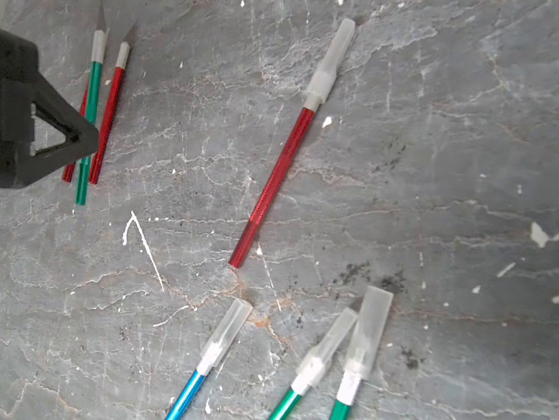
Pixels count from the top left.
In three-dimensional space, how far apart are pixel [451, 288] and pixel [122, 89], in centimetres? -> approx 28.3 cm
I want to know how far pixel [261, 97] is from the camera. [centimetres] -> That's 26.3 cm.
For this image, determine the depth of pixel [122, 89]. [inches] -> I'd estimate 13.0 in.
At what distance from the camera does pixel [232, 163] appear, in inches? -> It's 10.2 in away.
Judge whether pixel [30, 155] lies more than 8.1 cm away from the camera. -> Yes
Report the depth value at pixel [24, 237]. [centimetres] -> Roughly 34.7 cm from the viewpoint.
